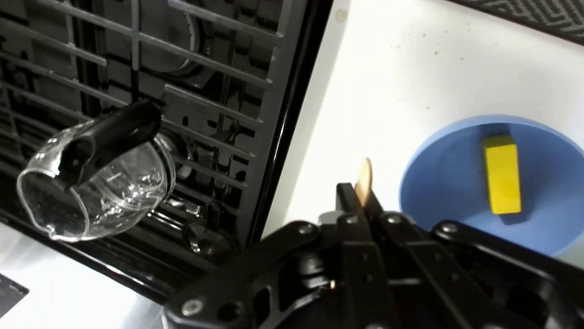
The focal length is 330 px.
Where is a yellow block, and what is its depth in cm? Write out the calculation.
Location: (499, 147)
Edge pixels: (498, 135), (508, 213)
Apparent size = √((508 − 498)² + (213 − 135)²) = 79 px
Real size ≈ 8.5 cm
Distance from the camera = focal length × real size / apparent size = 330 × 8.5 / 79 = 35.5 cm
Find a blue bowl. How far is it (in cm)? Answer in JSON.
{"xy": [443, 188], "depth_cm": 40.1}
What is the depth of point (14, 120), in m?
0.569
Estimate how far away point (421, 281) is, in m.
0.092
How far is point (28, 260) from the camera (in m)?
0.531
